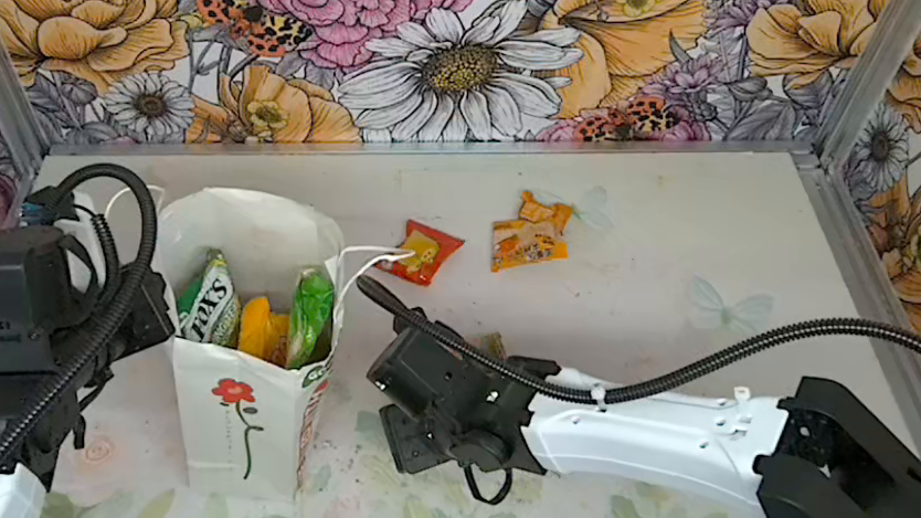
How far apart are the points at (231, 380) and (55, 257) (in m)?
0.230
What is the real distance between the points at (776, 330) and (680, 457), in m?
0.099
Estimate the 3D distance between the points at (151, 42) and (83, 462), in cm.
54.4
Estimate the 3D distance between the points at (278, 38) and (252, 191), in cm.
37.6
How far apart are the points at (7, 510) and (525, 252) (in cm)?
73.2
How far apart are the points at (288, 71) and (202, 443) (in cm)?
54.7
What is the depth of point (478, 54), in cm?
114.4
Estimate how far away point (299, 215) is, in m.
0.823
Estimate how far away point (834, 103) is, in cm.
122.4
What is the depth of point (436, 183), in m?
1.220
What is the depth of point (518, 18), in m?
1.098
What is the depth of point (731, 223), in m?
1.158
